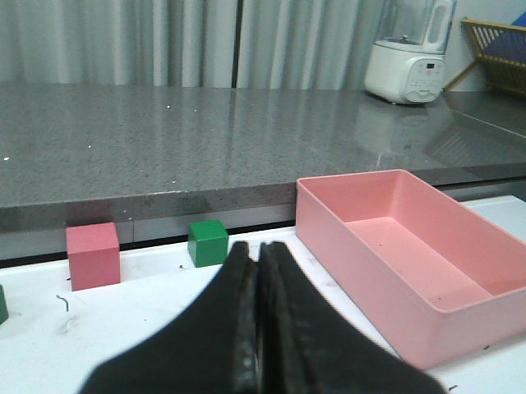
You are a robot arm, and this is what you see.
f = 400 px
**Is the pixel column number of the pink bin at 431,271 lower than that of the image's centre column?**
no

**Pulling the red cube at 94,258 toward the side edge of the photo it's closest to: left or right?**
left

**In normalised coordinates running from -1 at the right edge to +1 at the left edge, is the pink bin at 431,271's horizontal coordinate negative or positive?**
negative

